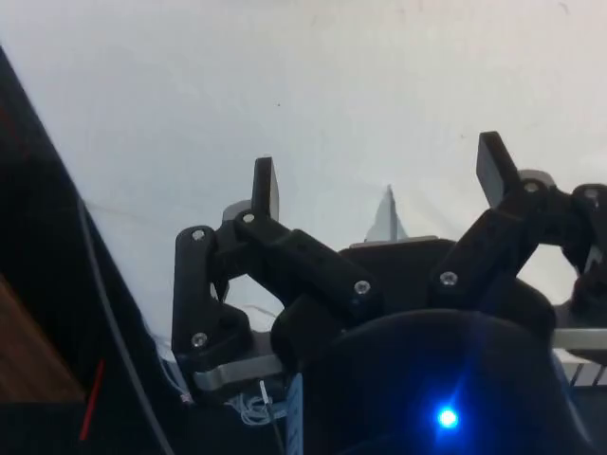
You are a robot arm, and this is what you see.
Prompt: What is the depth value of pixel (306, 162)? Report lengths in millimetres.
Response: The camera is 657 mm from pixel (306, 162).

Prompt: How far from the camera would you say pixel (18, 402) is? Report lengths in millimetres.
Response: Roughly 1270 mm.

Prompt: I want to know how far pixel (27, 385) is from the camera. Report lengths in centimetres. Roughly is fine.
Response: That's 120 cm.

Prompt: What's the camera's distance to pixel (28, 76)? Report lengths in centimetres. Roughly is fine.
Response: I'd estimate 58 cm.

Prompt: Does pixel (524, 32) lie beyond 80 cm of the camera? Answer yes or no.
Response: No.

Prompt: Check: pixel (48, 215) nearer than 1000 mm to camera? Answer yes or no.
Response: No.

